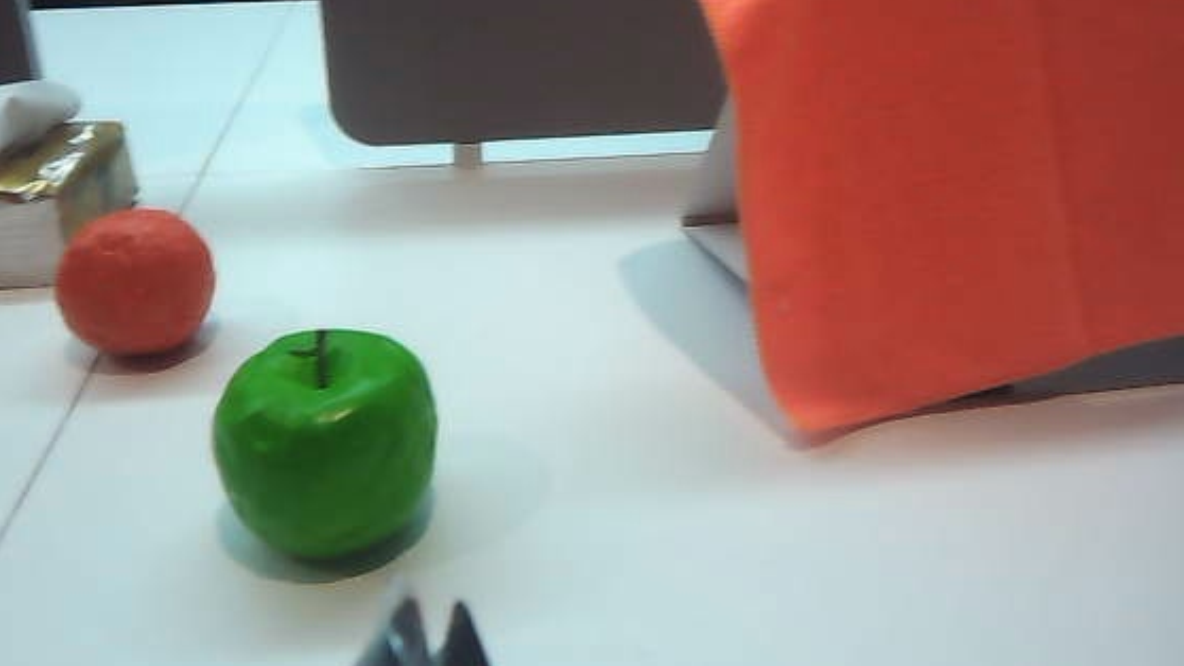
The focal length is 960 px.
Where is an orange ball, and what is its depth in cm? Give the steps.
Pixel: (134, 283)
Opposite edges: (125, 207), (145, 357)
Size in the image = sqrt((145 - 125)^2 + (357 - 207)^2) = 151 px
Actual size ≈ 7.2 cm
Depth = focal length * actual size / size in the image = 960 * 7.2 / 151 = 45.8 cm
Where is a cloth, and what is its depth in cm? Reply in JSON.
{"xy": [951, 126], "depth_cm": 41.0}
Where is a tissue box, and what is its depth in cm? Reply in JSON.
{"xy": [7, 202], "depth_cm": 53.6}
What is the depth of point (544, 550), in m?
0.36
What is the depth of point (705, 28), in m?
0.71
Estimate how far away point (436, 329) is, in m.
0.51
